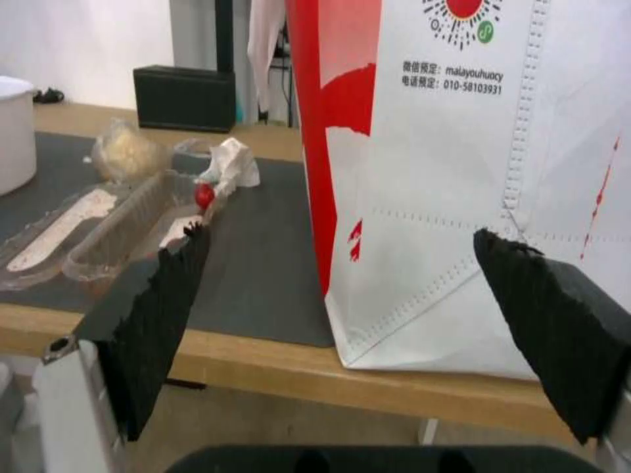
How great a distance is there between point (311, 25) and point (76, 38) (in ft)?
3.032

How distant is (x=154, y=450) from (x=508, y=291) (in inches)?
44.49

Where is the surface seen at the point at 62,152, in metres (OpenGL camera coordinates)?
(-0.445, 0.110, -0.556)

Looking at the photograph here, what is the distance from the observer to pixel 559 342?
87mm

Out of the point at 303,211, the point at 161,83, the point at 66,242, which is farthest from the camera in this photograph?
the point at 161,83

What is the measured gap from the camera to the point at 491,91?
0.190 metres

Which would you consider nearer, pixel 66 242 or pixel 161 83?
pixel 66 242

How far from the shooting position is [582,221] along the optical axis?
20.2 cm

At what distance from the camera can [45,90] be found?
877 millimetres

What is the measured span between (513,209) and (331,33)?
0.469 feet

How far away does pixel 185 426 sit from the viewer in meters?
1.044

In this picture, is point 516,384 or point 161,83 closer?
point 516,384

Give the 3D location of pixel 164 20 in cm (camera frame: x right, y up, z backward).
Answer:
(-38.9, 41.3, -81.0)

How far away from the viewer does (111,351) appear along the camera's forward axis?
2.84 inches

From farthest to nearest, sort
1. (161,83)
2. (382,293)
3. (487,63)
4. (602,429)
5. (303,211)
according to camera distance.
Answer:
(161,83) > (303,211) > (382,293) > (487,63) > (602,429)

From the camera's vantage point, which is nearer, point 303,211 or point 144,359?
point 144,359

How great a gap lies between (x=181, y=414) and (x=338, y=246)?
3.482ft

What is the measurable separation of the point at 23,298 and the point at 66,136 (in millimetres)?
439

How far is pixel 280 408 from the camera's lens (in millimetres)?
1150

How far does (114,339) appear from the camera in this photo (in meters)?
0.073

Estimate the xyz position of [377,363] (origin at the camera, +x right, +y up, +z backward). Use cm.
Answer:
(4.5, -7.2, -24.0)

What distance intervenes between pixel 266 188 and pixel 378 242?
0.340 m

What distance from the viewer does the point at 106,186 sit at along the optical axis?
448 millimetres
